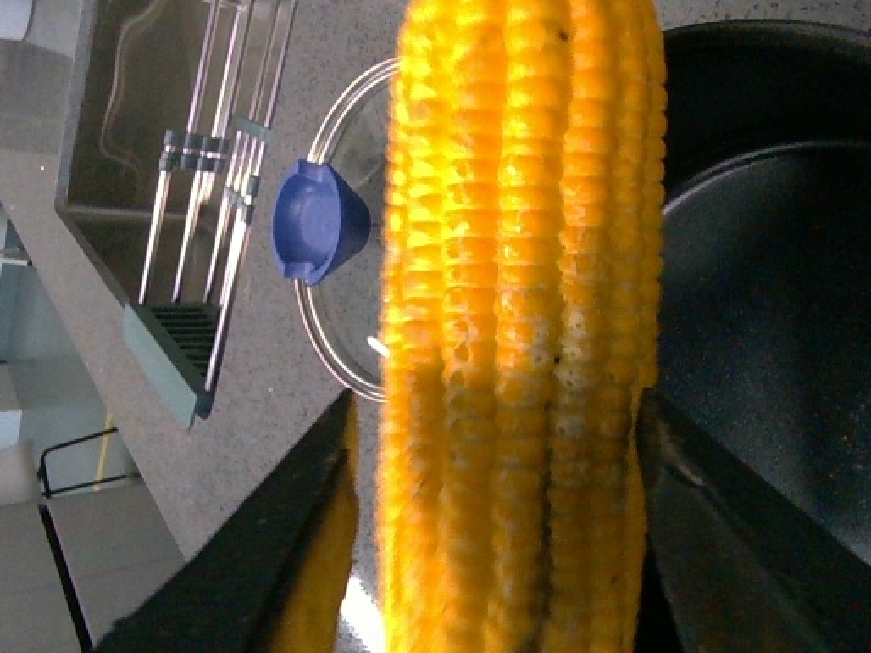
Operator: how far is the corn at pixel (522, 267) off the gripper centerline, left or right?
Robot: Right 0.006 m
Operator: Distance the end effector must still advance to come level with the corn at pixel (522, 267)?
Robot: 0.011 m
